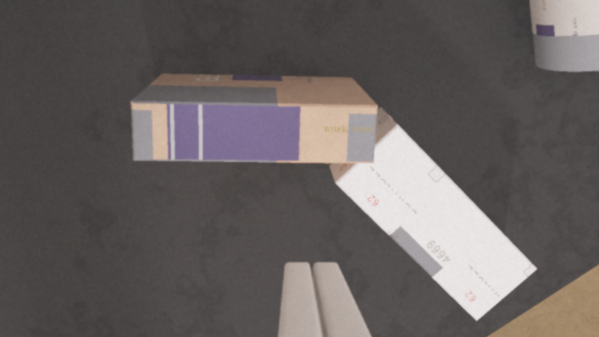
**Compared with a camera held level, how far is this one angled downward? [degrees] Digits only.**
73

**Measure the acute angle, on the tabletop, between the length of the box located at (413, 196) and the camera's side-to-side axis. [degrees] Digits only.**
46

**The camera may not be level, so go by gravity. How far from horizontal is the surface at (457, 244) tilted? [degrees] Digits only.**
0

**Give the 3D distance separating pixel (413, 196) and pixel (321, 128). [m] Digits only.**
0.068

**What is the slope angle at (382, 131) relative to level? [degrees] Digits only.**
90

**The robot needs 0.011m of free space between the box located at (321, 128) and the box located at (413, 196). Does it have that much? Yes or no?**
No

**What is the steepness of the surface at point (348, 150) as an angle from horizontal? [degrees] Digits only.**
0

